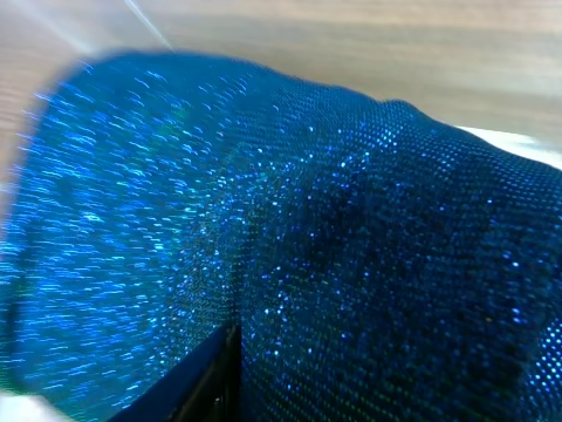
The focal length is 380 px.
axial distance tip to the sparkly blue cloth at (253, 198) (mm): 33
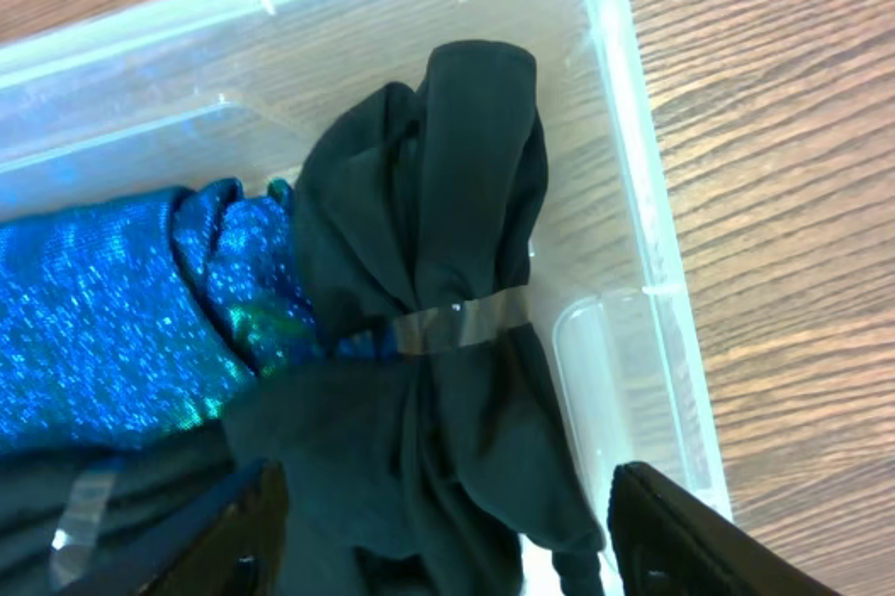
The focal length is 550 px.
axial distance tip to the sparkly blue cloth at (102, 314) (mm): 108
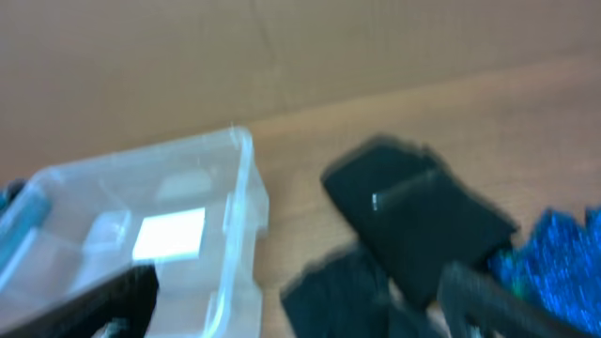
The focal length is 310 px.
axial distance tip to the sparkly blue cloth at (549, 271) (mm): 159
